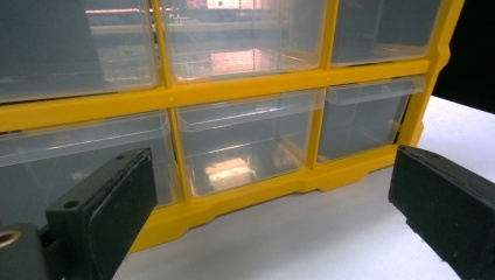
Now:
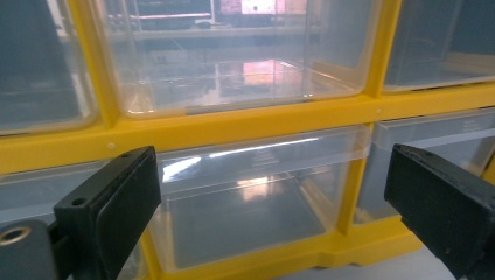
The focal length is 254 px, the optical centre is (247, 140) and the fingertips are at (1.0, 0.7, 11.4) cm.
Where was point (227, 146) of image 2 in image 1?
[236, 101]
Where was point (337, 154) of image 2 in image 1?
[305, 106]
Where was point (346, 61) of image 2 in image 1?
[306, 47]
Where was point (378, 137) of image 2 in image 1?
[329, 96]
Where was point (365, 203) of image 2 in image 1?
[324, 152]
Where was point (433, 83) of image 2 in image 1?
[362, 61]
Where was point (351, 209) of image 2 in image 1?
[315, 151]
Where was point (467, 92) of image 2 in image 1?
[384, 67]
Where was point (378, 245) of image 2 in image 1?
[335, 174]
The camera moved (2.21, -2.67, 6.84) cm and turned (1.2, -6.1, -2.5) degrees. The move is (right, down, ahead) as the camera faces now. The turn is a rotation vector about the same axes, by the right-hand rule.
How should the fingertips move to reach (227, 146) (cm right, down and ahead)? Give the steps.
Match in image 1: (236, 101)
Lens distortion: small
Without the rotation = (236, 101) rotated by (-1.2, 6.1, 2.5) degrees = (265, 107)
Parallax in y = 107 − 146 = -39 px
Pixels from centre = 107 − 140 = -33 px
Depth = (focal length × move down − pixels from centre × move ahead) / parallax = (254 × (-2.67) − (-33) × 6.84) / (-39) = (-678.18 − (-225.72)) / (-39) = -452.46 / (-39) = 11.6 cm
Right of the camera = (x − centre x) × depth / focal length = (227 − 247) × 11.6 / 254 = -0.9 cm
Down from the camera = (y − centre y) × depth / focal length = (146 − 140) × 11.6 / 254 = 0.3 cm
From the fingertips = (right, down, depth) − fingertips = (-0.9, 0.3, 11.6) − (1.0, 0.7, 11.4) = (-1.9, -0.4, 0.2) cm
Would the fingertips close on that exact spot? yes
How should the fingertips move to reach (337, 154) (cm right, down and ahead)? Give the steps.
Match in image 1: (305, 106)
Lens distortion: small
Without the rotation = (305, 106) rotated by (-1.2, 6.1, 2.5) degrees = (335, 114)
Parallax in y = 114 − 154 = -40 px
Pixels from centre = 114 − 140 = -26 px
Depth = (focal length × move down − pixels from centre × move ahead) / parallax = (254 × (-2.67) − (-26) × 6.84) / (-40) = (-678.18 − (-177.84)) / (-40) = -500.34 / (-40) = 12.5 cm
Right of the camera = (x − centre x) × depth / focal length = (337 − 247) × 12.5 / 254 = 4.4 cm
Down from the camera = (y − centre y) × depth / focal length = (154 − 140) × 12.5 / 254 = 0.7 cm
From the fingertips = (right, down, depth) − fingertips = (4.4, 0.7, 12.5) − (1.0, 0.7, 11.4) = (3.4, 0.0, 1.1) cm
Would the fingertips close on that exact spot? maybe
